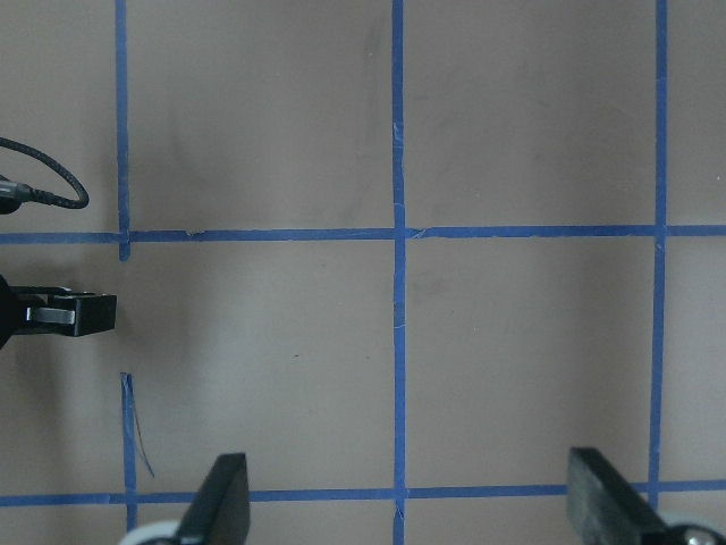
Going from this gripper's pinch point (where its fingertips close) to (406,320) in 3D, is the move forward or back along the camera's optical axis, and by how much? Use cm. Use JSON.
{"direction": "forward", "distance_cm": 32.0}

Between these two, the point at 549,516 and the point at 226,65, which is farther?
the point at 549,516

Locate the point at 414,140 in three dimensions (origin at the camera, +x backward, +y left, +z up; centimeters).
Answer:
(-47.1, -4.0, 11.5)

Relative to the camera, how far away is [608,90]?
18.61 inches

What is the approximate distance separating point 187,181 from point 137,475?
27.2 cm

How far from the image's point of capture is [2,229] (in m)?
0.464

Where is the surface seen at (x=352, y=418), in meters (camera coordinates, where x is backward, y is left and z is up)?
(-0.482, 0.016, -0.138)

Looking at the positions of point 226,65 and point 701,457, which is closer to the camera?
point 226,65

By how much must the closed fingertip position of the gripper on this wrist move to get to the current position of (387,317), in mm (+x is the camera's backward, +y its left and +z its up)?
(-319, -5, 16)

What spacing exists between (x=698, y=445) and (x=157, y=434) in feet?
1.656

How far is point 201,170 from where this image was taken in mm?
467

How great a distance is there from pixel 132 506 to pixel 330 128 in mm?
390

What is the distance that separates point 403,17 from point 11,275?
418 mm

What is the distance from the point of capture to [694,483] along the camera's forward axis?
0.495m

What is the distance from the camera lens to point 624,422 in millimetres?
490

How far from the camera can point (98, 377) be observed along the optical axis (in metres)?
0.473

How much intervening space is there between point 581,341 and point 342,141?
28.6 cm

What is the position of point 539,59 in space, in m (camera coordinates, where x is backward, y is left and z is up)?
(-0.470, -0.152, 0.188)

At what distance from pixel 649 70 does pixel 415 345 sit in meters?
0.327

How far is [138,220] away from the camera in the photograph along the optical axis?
467 mm

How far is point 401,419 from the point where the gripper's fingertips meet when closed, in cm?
33.4

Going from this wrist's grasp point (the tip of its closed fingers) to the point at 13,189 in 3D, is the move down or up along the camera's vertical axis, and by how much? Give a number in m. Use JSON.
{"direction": "up", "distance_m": 0.113}

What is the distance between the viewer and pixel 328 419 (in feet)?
1.581

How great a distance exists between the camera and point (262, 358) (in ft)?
1.566
